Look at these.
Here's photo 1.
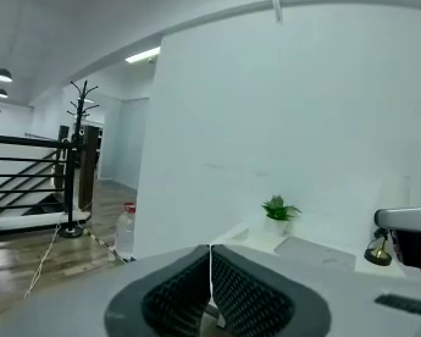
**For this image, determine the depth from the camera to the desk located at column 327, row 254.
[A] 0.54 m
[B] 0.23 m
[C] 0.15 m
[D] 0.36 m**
A

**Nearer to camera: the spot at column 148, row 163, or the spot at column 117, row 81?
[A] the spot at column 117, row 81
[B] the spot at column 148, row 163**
B

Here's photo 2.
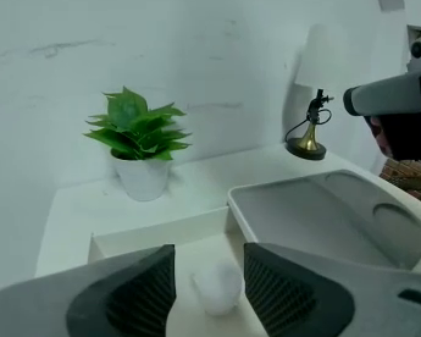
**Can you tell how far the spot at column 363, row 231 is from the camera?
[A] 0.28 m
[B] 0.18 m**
B

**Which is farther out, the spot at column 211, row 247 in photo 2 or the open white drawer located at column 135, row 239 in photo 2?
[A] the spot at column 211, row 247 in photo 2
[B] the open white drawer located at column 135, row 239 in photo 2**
A

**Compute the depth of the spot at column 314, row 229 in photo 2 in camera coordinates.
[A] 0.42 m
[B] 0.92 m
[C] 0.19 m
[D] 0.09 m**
C

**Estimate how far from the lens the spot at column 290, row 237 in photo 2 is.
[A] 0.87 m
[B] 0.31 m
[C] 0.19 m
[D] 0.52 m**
C

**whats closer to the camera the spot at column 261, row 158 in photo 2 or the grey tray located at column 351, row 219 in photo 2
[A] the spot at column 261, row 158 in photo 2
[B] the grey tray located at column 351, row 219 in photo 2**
B

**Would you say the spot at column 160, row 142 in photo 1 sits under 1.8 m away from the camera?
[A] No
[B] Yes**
B

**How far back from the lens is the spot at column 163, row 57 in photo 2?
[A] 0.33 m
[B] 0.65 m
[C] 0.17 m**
A

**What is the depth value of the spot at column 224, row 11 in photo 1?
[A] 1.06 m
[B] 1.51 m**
A

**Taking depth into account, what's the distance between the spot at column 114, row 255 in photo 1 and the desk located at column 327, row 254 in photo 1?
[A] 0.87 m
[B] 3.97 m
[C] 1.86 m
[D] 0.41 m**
C

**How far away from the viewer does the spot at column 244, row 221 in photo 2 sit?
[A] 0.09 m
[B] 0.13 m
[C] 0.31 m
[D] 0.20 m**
D

